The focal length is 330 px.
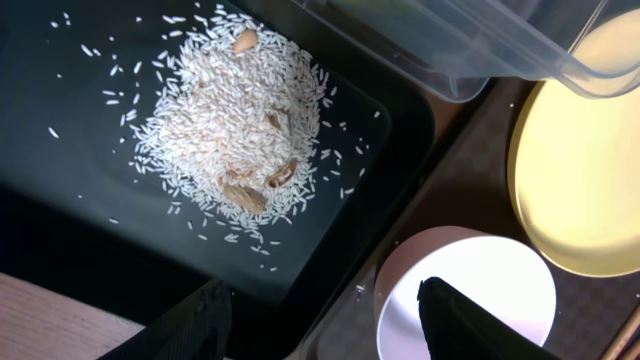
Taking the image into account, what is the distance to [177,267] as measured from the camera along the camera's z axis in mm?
214

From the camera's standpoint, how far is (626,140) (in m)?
0.234

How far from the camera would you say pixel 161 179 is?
19.8cm

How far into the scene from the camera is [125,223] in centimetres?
20.2

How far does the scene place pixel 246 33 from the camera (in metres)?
0.184

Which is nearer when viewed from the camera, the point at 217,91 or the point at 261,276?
the point at 217,91

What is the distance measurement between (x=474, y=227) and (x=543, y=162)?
0.217 feet

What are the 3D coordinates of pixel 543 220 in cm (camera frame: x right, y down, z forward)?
(16.5, 3.0, 24.1)

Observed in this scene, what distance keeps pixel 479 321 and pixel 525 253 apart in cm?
15.6

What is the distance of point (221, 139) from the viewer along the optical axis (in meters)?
0.192

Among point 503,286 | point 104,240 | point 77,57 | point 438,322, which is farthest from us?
point 503,286

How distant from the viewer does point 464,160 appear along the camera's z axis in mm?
223

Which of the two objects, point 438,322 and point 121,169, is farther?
point 121,169

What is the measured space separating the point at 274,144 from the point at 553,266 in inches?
9.41

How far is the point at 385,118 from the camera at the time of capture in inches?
8.21

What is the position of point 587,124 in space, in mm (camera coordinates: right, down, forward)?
(187, -40, 227)

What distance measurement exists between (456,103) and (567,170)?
10.3 centimetres

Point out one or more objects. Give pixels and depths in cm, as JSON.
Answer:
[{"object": "heaped rice-like food scraps", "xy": [235, 119], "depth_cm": 19.1}, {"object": "black tray", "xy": [81, 230], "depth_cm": 19.8}]
